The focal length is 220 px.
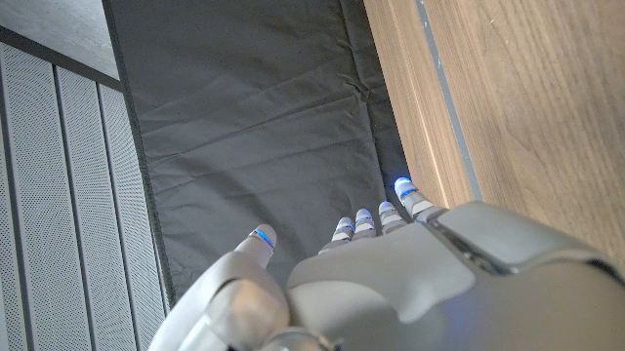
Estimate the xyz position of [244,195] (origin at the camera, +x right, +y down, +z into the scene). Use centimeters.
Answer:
(-21.4, 2.6, 67.4)

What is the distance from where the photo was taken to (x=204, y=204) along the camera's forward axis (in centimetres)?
70.5

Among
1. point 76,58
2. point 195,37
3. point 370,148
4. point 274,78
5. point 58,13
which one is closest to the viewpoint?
point 370,148

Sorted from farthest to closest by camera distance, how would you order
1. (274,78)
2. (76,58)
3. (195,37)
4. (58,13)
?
(76,58) > (58,13) > (195,37) > (274,78)

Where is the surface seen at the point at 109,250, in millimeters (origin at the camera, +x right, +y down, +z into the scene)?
(-1145, 330, 1216)

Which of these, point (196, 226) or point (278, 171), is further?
point (196, 226)

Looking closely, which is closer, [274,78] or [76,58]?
[274,78]

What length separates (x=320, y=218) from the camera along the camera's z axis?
24.58 inches

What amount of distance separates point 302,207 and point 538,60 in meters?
0.545

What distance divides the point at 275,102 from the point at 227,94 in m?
0.165

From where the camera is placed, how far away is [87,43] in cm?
118.5

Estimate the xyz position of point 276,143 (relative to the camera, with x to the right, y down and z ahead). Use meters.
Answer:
(-0.109, -0.117, 0.645)

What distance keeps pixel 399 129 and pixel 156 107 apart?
30.49 inches

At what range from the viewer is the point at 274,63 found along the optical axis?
63.5 cm

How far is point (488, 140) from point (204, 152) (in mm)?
717

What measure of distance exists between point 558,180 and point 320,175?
498mm

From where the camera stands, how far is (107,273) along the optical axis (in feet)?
3.883

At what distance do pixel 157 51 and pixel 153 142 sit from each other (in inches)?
11.01

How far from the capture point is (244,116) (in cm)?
66.2

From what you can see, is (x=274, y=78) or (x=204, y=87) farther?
(x=204, y=87)

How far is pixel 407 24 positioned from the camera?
31.8cm

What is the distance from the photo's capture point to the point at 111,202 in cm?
128.1

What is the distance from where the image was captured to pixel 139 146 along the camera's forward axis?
0.752m
